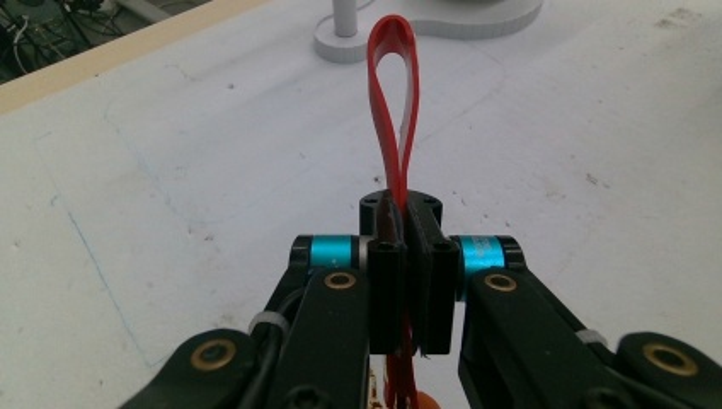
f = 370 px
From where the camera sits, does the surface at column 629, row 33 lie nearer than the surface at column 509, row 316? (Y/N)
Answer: N.
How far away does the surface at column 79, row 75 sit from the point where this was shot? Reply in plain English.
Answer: Approximately 0.318 m.
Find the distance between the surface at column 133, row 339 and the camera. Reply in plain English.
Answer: About 0.195 m.
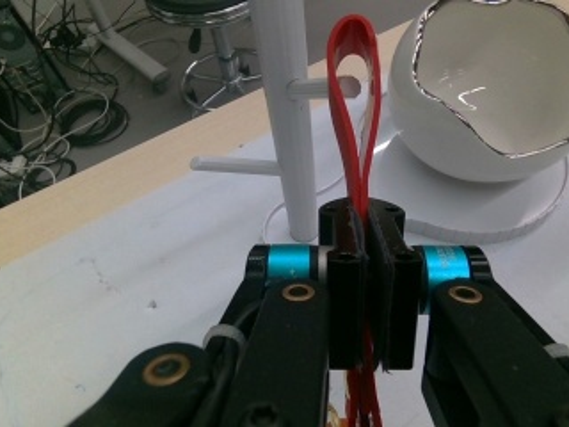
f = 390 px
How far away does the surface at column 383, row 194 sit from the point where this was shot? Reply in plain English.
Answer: Approximately 0.276 m.
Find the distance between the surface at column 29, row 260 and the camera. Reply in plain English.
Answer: About 0.295 m.
